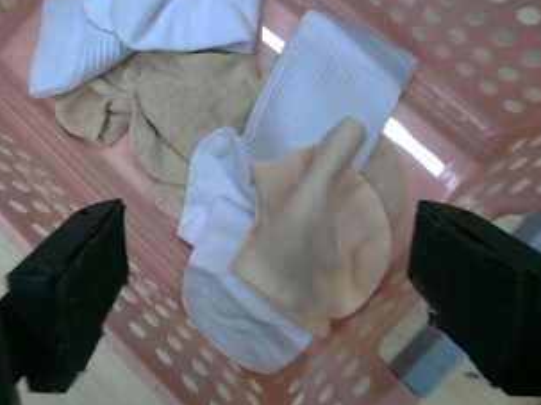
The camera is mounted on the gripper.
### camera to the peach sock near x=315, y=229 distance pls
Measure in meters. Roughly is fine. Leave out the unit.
0.16

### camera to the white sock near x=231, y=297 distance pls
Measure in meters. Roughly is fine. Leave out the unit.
0.21

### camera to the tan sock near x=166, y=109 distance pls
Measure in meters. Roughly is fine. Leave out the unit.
0.21

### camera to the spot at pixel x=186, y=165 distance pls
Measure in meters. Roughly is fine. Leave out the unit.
0.21

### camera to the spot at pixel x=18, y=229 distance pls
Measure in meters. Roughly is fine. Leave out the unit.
0.15

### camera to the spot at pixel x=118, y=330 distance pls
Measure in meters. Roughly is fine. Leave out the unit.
0.14

